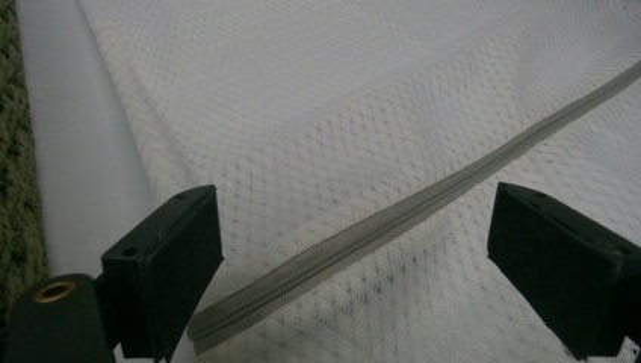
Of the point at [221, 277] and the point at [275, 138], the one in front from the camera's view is the point at [221, 277].
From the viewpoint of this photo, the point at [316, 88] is 19.7 cm away.
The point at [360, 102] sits 18.3 cm from the camera.
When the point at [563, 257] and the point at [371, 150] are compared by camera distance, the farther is the point at [371, 150].
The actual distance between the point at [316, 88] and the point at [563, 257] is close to 15.5 cm.
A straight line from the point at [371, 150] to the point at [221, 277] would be 9.1 cm long.
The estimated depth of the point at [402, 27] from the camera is 24.1 cm.
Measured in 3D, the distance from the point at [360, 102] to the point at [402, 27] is 9.8 cm.
